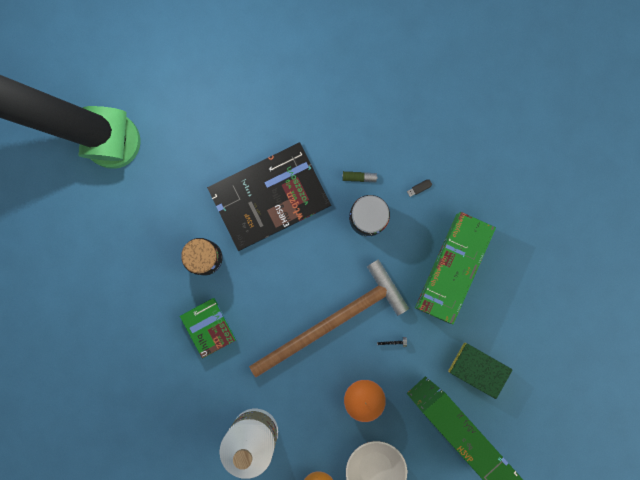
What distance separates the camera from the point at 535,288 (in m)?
1.90

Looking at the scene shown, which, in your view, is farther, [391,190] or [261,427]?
[391,190]

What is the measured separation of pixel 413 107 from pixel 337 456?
0.68 meters

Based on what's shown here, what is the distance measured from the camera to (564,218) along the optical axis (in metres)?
1.91

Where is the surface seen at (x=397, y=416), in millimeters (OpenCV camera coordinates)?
(147, 335, 1888)

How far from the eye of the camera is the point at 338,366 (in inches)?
74.53

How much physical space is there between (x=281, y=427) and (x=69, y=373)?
41.6 cm

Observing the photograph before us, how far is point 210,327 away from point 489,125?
2.160 feet

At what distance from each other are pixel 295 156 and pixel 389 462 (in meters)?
0.61

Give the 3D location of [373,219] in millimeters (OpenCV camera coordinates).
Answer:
(97, -37, 1811)

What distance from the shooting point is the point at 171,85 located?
191.9 cm

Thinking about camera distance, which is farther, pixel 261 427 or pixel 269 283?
pixel 269 283

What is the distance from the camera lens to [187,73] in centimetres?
192.0

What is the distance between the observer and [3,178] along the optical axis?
191.0cm

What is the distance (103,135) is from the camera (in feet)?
5.78

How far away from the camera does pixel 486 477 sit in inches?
62.45
